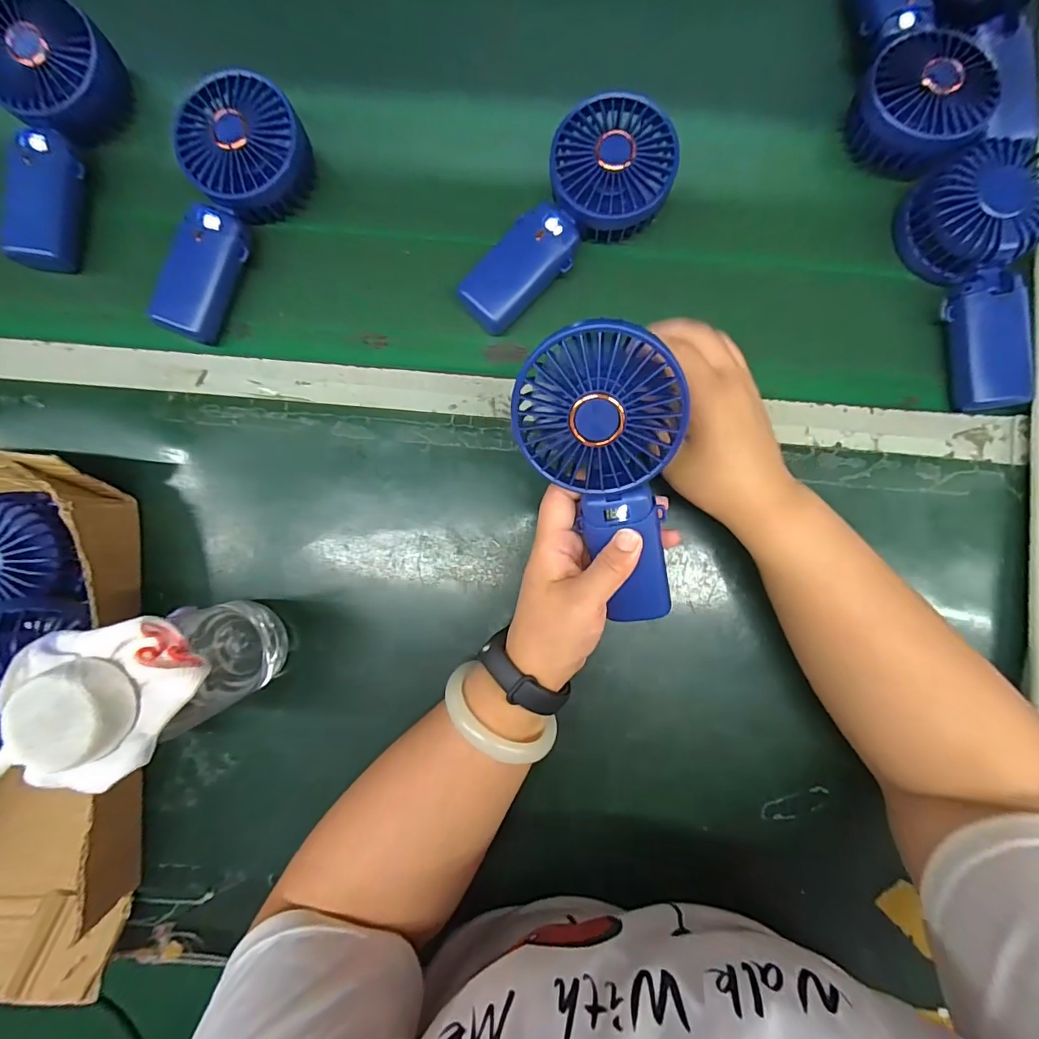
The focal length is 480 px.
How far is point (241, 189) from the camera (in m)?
0.331
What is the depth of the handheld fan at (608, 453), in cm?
26.9
